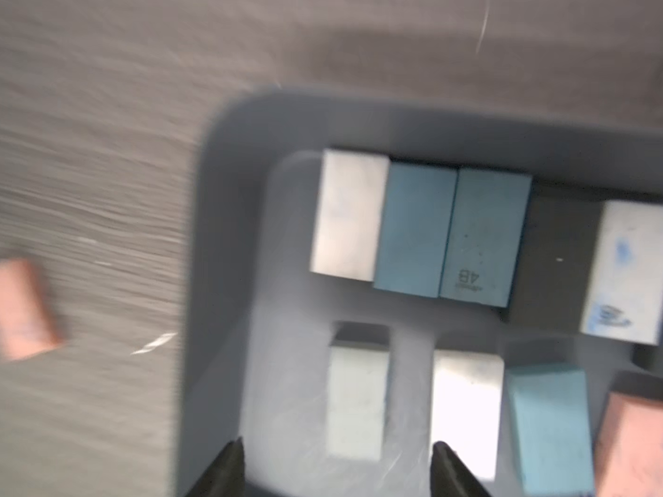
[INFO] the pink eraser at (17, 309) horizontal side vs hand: left
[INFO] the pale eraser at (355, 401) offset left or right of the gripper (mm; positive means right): 4
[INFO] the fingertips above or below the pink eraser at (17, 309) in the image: below
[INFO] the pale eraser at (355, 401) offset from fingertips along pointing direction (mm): 34
